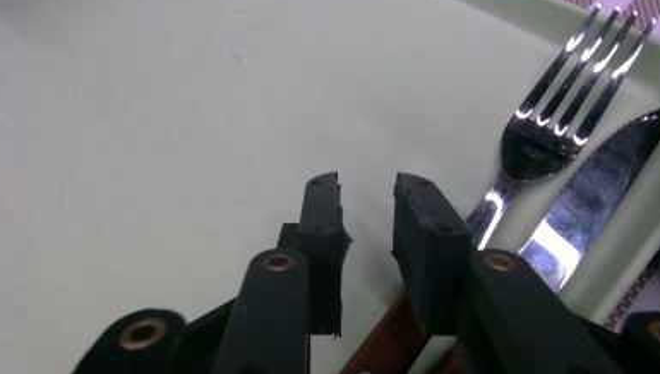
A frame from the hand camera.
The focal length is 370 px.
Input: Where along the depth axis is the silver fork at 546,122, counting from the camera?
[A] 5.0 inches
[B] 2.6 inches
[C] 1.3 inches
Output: A
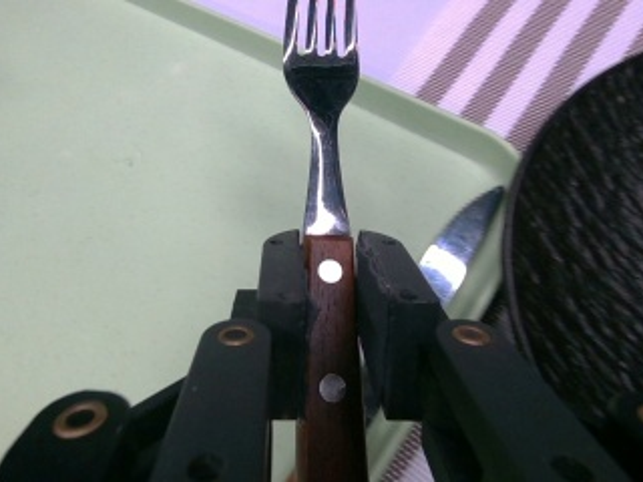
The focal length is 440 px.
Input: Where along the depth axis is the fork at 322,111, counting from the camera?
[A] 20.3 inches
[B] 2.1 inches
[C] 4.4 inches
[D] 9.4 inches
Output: C
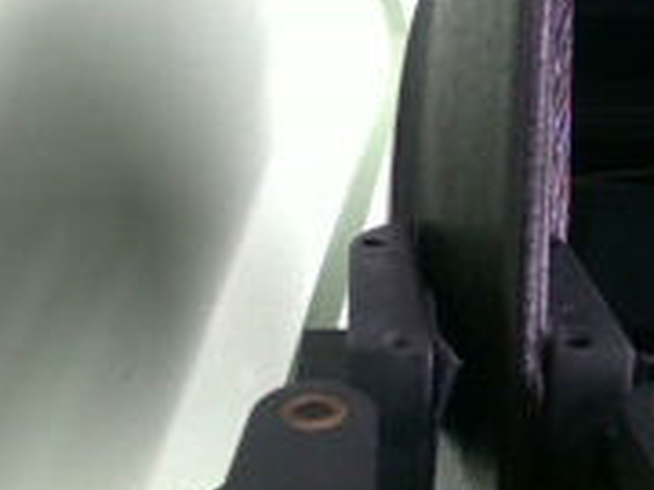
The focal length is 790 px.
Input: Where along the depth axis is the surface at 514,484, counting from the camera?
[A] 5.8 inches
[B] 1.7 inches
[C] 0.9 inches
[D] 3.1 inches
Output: D
